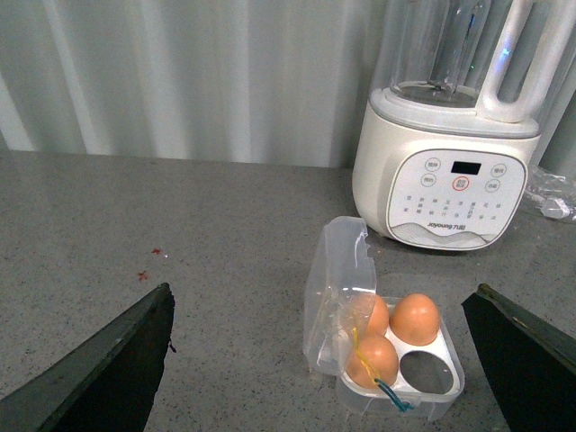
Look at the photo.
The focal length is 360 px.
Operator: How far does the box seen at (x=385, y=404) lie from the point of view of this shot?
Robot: 28.3 centimetres or so.
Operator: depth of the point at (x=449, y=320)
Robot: Somewhere near 39.0 centimetres.
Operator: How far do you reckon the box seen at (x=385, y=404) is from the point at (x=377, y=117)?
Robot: That's roughly 31.6 centimetres.
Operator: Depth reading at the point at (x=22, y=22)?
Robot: Depth: 59.7 centimetres.
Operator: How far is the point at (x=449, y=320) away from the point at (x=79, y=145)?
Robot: About 72.9 centimetres apart.
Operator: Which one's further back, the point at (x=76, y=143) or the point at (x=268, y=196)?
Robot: The point at (x=76, y=143), by depth.
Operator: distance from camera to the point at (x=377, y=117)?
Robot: The point at (x=377, y=117) sits about 43.9 centimetres away.
